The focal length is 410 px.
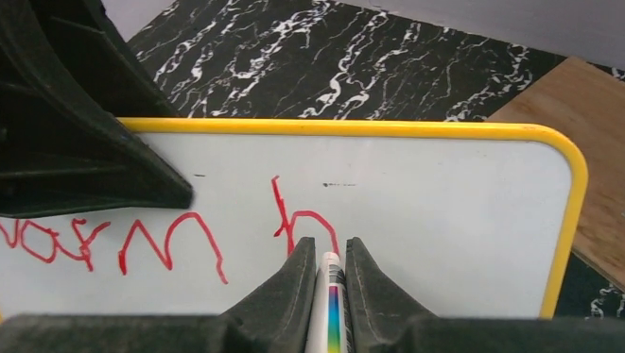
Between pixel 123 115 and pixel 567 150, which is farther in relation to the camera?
pixel 123 115

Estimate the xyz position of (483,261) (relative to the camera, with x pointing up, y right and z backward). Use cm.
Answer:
(-4.0, 8.0, -18.5)

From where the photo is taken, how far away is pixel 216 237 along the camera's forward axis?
216 millimetres

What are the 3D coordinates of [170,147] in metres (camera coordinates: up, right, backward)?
(0.014, -0.067, -0.200)

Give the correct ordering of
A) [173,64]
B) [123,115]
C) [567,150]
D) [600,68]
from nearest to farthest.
[567,150], [123,115], [600,68], [173,64]

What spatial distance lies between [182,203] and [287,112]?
36.5 centimetres

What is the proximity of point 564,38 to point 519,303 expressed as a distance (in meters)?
0.465

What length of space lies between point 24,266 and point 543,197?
0.286m

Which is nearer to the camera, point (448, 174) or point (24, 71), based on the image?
point (24, 71)

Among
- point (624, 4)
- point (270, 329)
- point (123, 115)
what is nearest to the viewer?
point (270, 329)

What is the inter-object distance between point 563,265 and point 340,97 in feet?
1.350

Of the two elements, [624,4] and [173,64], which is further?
[173,64]

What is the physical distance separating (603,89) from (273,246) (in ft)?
1.534

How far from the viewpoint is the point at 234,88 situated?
23.76 inches

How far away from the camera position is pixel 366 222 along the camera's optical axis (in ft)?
0.633

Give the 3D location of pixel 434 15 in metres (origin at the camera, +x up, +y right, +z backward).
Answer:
(0.238, 0.181, -0.604)

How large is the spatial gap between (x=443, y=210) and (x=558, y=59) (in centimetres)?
46.2

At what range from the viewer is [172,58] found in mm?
674

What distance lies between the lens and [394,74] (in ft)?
1.841

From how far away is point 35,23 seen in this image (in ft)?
0.467

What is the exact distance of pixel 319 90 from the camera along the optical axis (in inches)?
22.45

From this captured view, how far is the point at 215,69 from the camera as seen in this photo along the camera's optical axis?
0.638 metres

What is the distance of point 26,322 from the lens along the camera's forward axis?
0.035m
